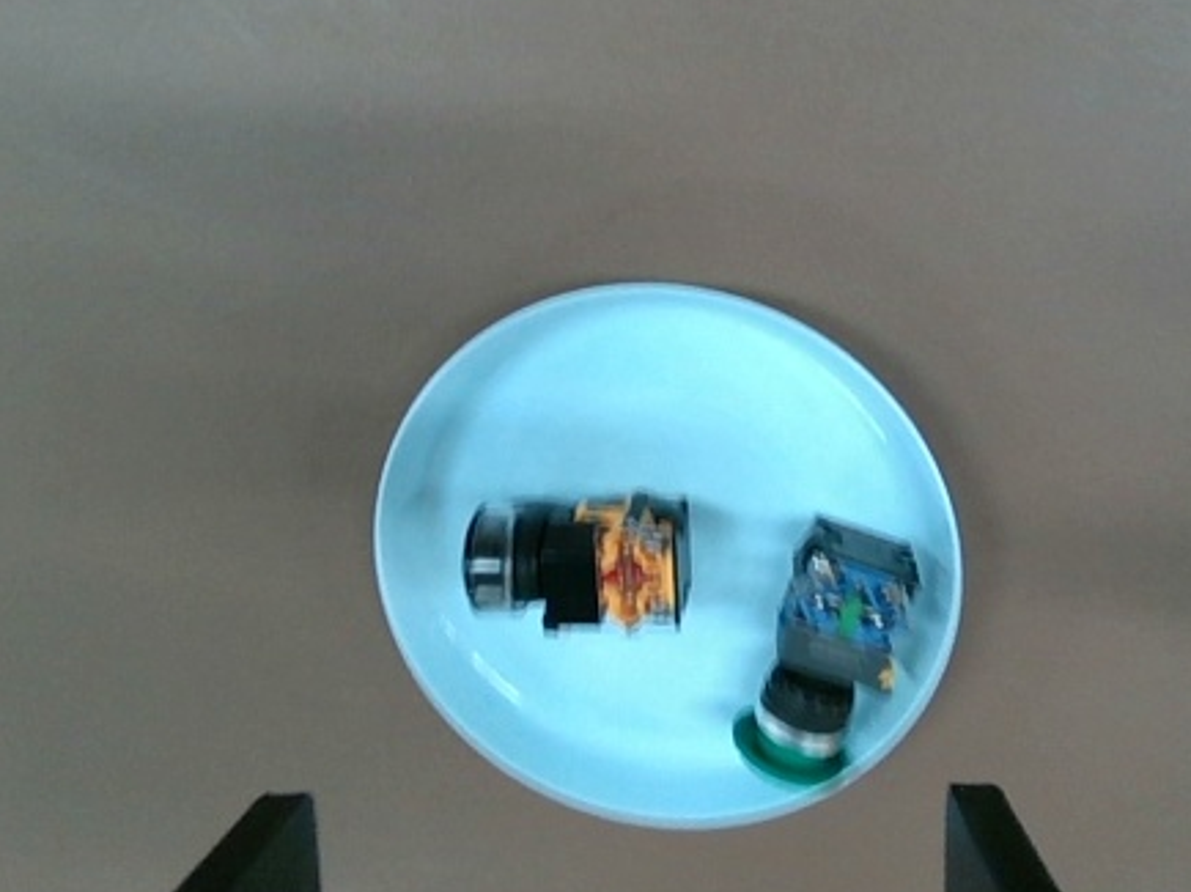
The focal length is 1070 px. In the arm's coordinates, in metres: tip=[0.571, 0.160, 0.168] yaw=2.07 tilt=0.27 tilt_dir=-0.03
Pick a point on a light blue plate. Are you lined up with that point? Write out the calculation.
Light blue plate: pixel (692, 393)
Going straight down, the gripper lands at: (747, 433)
Error right in the picture ~ -0.016 m
Error up in the picture ~ 0.012 m
Picture right, in the arm's axes = (cos(yaw), sin(yaw)) = (cos(2.07), sin(2.07)) = (-0.479, 0.878)
Picture up, in the arm's axes = (-sin(yaw), cos(yaw)) = (-0.878, -0.479)
Move = error right * picture right + error up * picture up = -0.016 * (-0.479, 0.878) + 0.012 * (-0.878, -0.479) = (-0.003, -0.020) m
Goal = tip + move = (0.571, 0.160) + (-0.003, -0.020) = (0.568, 0.140) m
Length of the move = sqrt((-0.003)**2 + (-0.020)**2) = 0.02022 m
Lined up (within 0.02 m)? 0.02022 >= 0.02, so no
